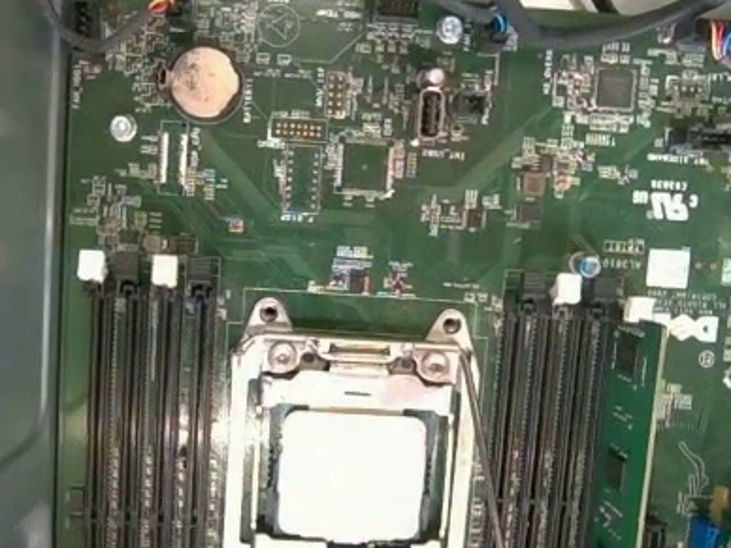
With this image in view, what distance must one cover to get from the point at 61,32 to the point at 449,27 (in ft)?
0.361

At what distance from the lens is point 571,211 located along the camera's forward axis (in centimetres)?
23.4

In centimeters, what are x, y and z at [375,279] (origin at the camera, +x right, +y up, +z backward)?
(0.3, -0.2, -23.1)

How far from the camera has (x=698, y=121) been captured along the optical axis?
0.235m

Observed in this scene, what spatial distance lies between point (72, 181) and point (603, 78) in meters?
0.164

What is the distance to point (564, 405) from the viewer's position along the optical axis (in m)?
0.234

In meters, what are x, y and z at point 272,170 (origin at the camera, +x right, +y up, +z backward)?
(-0.028, 0.031, -0.225)

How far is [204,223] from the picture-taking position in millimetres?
225

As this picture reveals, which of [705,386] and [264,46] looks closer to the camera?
[264,46]

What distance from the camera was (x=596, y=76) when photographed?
0.759 feet

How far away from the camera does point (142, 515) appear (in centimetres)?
23.0

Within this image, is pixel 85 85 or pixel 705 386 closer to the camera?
pixel 85 85

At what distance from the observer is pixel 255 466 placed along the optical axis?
0.225 metres

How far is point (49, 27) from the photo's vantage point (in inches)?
8.08

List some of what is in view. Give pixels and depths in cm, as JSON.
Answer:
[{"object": "green memory stick", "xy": [630, 467], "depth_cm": 21.6}, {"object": "green motherboard", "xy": [349, 91], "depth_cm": 22.5}, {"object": "cpu", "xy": [360, 471], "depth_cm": 22.6}]

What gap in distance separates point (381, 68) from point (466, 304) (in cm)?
7.6

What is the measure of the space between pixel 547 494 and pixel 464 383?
4.5 centimetres
